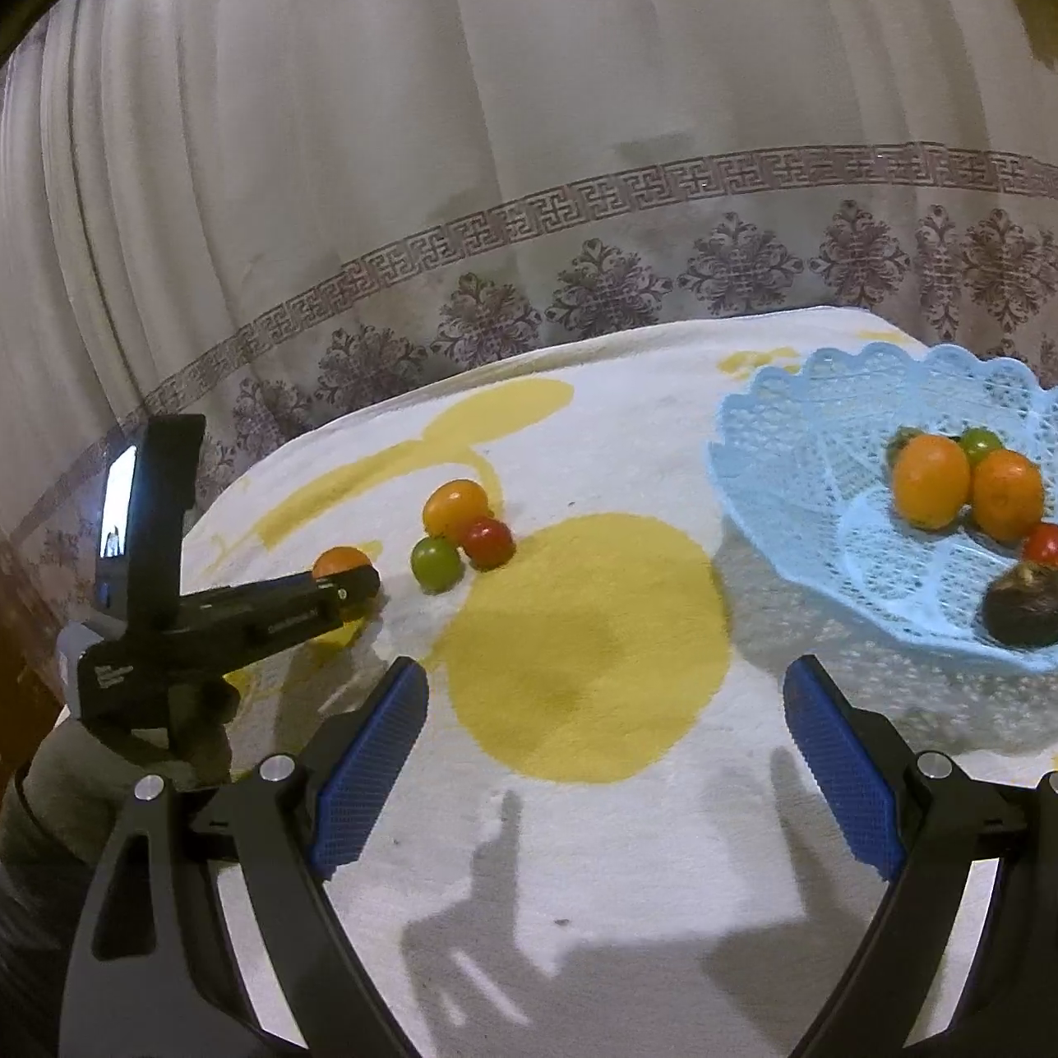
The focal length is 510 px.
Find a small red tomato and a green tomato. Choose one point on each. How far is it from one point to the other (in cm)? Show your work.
Small red tomato: pixel (490, 543), depth ~ 27.0 cm
Green tomato: pixel (435, 562), depth ~ 26.3 cm
Difference across the image ~ 3.1 cm
Depth difference = 27.0 - 26.3 = 0.7 cm
Distance = sqrt(difference across the image**2 + depth difference**2) = sqrt(3.1**2 + 0.7**2) = 3.2 cm
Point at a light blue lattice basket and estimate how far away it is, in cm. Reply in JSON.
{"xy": [796, 459], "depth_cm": 22.9}
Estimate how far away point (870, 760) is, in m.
0.071
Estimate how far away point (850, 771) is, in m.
0.077
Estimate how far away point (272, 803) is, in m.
0.058
